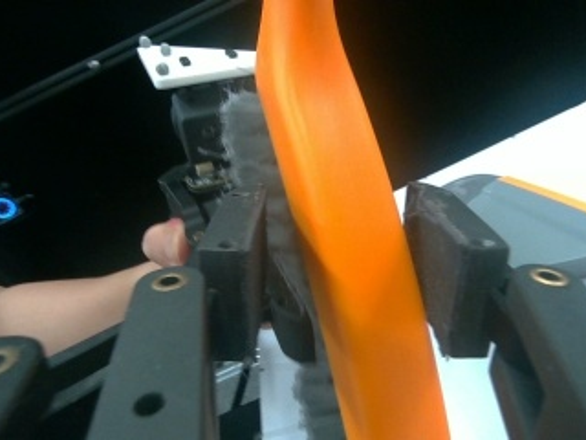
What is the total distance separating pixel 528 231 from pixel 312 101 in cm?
31.5

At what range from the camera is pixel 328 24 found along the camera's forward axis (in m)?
0.087

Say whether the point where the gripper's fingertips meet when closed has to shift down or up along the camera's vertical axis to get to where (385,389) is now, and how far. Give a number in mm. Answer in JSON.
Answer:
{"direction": "down", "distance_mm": 28}

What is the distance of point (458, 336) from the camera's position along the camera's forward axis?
0.078 meters

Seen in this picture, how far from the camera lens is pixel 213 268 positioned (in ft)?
0.250

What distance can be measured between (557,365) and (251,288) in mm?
51

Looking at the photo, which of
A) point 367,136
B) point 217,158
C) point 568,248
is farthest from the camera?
point 568,248

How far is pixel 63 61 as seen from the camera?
977 mm

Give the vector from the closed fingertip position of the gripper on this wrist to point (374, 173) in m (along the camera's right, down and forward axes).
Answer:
(0.005, -0.019, -0.026)

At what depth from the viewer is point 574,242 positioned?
11.73 inches

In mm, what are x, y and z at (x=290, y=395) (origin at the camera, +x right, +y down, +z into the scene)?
(-2, 132, 299)

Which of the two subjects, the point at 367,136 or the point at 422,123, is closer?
the point at 367,136

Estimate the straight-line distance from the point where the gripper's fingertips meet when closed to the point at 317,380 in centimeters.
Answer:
4.8

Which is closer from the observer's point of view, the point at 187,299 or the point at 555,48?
the point at 187,299

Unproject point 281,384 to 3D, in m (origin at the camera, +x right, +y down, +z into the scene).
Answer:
(-0.009, 0.129, 0.313)

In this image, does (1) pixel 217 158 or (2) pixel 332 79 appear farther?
(1) pixel 217 158

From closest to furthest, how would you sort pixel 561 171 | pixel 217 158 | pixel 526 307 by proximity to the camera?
pixel 526 307 → pixel 217 158 → pixel 561 171

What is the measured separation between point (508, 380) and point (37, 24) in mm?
1185

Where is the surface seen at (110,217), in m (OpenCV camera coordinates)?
(-0.522, -0.008, 1.156)

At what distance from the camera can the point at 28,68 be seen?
974mm

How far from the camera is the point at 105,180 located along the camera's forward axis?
110.6 cm

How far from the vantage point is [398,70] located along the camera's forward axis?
993 mm

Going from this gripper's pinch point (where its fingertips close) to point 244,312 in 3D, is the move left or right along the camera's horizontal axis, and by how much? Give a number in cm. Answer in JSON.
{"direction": "left", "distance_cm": 2.2}

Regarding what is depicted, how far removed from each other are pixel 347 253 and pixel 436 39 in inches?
41.21

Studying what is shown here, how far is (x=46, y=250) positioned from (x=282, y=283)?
1.254 meters

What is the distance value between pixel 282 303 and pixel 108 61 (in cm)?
104.2

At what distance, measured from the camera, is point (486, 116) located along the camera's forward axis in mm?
1070
